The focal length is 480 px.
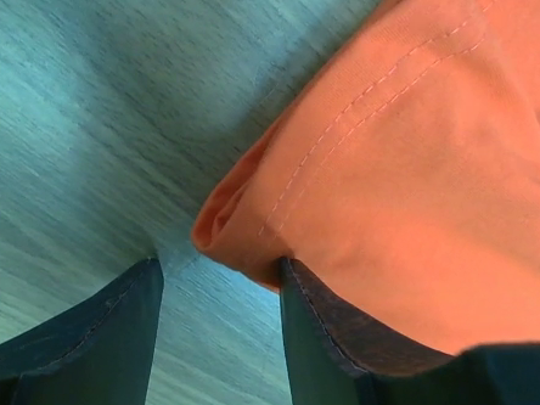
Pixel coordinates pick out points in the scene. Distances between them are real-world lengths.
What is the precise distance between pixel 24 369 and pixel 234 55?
92 millimetres

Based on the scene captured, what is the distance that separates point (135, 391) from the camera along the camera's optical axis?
114 millimetres

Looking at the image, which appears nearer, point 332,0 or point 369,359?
point 369,359

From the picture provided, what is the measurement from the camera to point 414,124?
0.458 feet

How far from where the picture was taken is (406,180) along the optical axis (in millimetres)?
148

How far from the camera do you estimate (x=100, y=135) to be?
0.422ft

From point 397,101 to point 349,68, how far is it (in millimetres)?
17

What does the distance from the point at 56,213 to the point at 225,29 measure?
0.233 ft

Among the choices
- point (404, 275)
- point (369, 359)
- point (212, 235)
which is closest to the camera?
point (369, 359)

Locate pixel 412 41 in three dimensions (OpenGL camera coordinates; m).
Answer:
(0.038, 0.043, -0.130)

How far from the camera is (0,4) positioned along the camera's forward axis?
11.1 centimetres

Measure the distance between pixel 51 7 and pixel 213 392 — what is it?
0.138 meters

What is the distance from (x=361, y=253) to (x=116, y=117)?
8.8cm

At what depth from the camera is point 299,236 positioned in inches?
5.89

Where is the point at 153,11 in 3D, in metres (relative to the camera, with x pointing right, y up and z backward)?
(-0.029, 0.048, -0.118)

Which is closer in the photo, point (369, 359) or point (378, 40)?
point (369, 359)

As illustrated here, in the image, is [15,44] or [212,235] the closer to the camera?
[15,44]

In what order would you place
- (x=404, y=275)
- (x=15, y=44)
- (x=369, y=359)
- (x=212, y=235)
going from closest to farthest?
(x=369, y=359), (x=15, y=44), (x=212, y=235), (x=404, y=275)

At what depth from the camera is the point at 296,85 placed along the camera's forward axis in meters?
0.133

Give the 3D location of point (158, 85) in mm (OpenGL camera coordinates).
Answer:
(-30, 31, -126)

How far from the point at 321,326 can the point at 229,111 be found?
0.224 feet

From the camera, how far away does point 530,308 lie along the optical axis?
18.2cm

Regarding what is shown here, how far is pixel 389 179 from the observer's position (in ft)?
0.484
